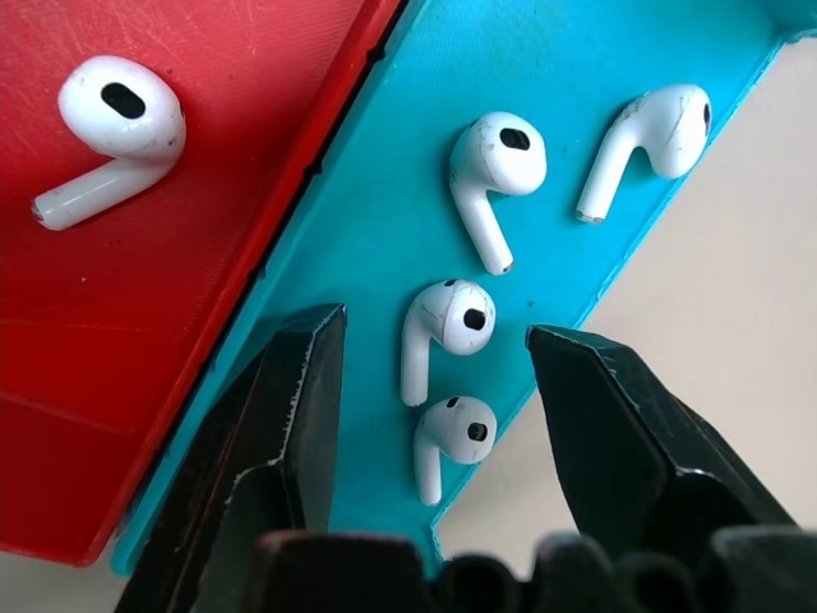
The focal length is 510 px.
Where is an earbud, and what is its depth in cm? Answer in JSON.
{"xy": [120, 109], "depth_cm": 7.3}
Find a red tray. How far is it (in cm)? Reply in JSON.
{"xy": [118, 303], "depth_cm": 9.3}
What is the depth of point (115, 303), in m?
0.093
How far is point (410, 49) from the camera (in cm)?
8.9
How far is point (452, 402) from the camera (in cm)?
11.1
